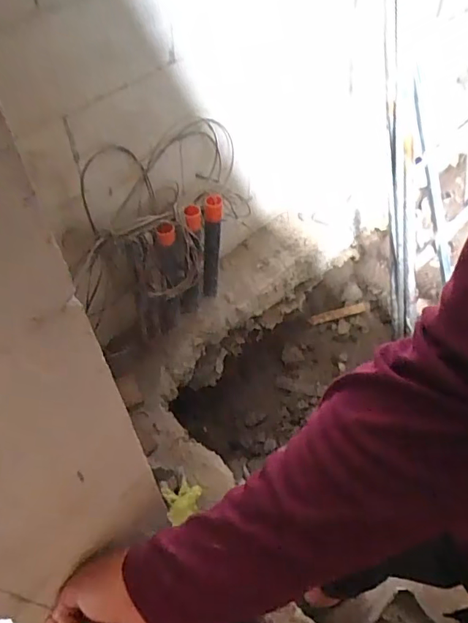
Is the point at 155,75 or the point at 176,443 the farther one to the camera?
the point at 176,443

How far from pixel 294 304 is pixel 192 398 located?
54.0 cm

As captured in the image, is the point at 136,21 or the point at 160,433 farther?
the point at 160,433

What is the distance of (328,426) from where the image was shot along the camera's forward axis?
1.003ft

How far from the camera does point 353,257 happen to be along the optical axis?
2.046 metres

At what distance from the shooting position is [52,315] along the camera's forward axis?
20.4cm

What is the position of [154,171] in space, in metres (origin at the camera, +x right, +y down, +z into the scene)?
(-0.201, -0.356, 1.235)

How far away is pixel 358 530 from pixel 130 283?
1.116 metres

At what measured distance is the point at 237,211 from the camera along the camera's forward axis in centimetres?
143.7

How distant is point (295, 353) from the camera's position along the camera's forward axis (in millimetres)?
1970

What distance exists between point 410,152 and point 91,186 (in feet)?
3.294

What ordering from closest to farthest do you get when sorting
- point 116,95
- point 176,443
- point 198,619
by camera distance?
point 198,619, point 116,95, point 176,443

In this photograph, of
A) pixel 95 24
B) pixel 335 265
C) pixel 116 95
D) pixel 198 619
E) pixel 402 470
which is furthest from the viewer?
pixel 335 265

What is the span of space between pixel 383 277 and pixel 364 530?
217.8 cm

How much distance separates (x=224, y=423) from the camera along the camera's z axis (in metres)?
1.781

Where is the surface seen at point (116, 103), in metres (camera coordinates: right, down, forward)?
(-0.245, -0.432, 1.015)

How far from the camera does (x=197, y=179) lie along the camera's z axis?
1.365 meters

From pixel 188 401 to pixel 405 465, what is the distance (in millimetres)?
1527

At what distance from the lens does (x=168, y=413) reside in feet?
4.876

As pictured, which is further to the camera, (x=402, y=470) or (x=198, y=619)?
(x=198, y=619)

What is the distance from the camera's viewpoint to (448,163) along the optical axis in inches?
99.59

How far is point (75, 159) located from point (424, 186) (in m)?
1.852

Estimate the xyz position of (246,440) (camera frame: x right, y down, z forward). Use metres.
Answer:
(0.046, 0.471, 1.775)
